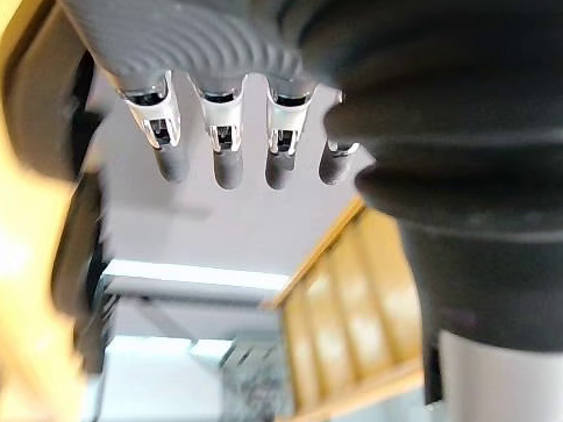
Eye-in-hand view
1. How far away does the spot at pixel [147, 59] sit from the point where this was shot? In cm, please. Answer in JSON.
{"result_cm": 9.4}
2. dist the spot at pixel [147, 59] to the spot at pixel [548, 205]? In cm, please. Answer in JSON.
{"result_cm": 9.3}
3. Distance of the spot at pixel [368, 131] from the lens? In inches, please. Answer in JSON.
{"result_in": 2.5}
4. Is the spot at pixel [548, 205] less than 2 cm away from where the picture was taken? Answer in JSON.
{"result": false}
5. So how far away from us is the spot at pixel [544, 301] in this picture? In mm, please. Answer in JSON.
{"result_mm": 51}
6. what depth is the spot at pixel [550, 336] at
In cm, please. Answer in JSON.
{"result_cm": 5.1}
